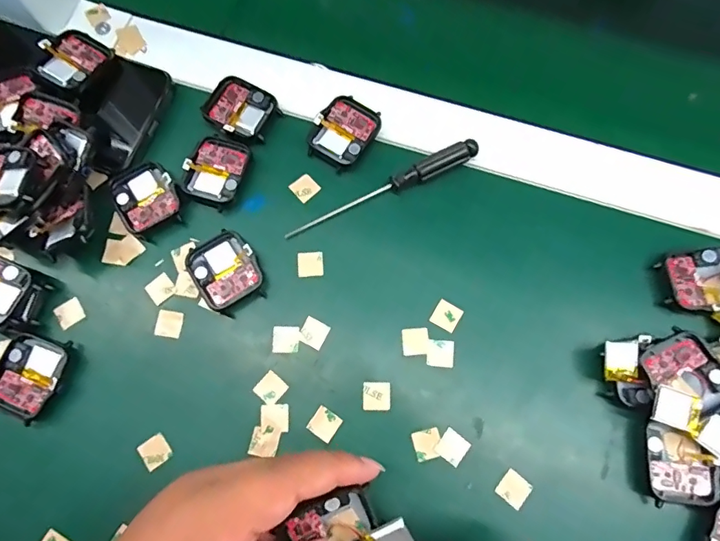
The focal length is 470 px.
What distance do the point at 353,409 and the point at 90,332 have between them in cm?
16.6

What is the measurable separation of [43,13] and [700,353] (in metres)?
0.459

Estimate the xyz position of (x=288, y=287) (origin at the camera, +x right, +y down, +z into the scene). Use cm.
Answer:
(-4.4, 1.1, 29.0)

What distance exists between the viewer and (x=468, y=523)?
0.254m

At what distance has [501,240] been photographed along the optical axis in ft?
0.963

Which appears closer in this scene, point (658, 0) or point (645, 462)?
point (645, 462)

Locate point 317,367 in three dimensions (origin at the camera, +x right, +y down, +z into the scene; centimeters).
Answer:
(-2.5, 5.6, 27.6)

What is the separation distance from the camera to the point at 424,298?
287mm

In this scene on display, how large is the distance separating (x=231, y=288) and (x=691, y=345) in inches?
10.29

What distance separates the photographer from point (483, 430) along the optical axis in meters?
0.265

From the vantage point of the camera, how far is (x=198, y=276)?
28.1cm

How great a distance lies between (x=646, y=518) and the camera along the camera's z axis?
0.839 ft

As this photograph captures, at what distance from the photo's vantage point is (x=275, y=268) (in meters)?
0.291

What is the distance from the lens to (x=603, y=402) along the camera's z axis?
270 mm

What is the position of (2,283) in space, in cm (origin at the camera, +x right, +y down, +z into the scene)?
(-20.6, 0.8, 27.3)

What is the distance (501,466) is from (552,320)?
9.0cm

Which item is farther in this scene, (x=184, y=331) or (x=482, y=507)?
(x=184, y=331)

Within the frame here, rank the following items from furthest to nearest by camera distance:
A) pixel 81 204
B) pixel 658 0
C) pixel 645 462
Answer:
pixel 658 0 > pixel 81 204 > pixel 645 462

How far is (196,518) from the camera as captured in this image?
187mm

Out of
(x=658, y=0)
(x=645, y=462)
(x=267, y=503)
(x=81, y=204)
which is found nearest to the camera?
(x=267, y=503)

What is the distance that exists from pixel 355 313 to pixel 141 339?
0.129 metres

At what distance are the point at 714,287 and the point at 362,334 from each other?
0.678 ft

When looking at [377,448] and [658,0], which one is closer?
[377,448]
